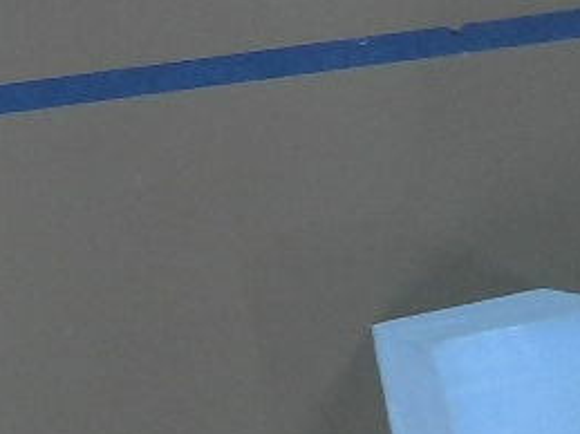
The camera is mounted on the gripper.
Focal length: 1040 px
depth of the point at <209, 412>
Give it in m. Return JSON. Answer: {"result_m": 0.353}
Please compute the straight-line distance between the point at <381, 54> and the point at <50, 309>. Give it in m. Return JSON. Answer: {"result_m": 0.143}
At what distance from the camera does the point at <381, 54> appear? Give it in m. Return JSON. Answer: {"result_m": 0.364}
For this image, determine the depth of the point at <50, 309>. Give it in m. Return JSON. Answer: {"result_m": 0.343}
Compute the depth of the point at <370, 106> in camera coordinates. Give it in m. Return JSON. Answer: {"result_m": 0.364}
So how far away from us is the point at <307, 363> in this picture? Give it in m. Return JSON. Answer: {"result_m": 0.360}
